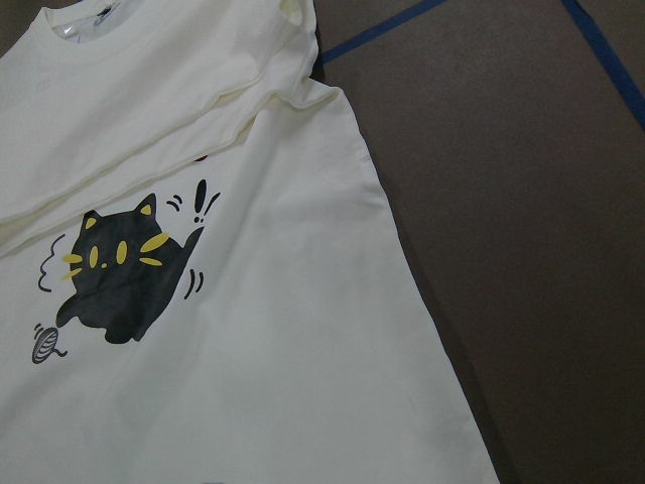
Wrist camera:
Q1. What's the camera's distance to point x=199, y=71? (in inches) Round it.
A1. 16 inches, roughly.

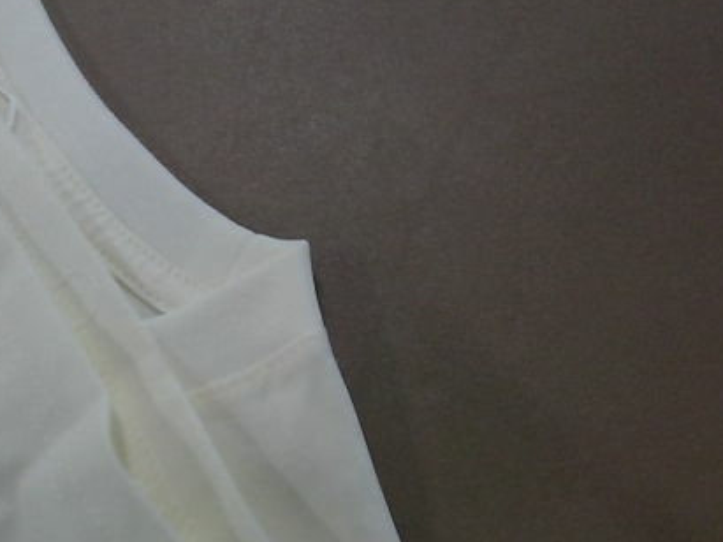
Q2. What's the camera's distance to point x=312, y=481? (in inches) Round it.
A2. 7 inches, roughly.

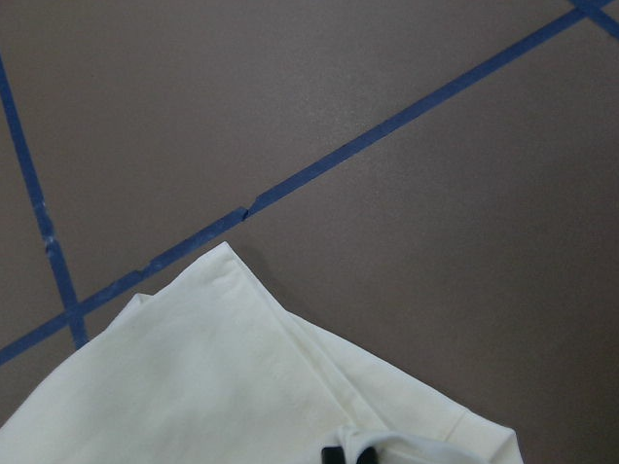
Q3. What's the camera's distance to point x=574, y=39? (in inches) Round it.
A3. 11 inches, roughly.

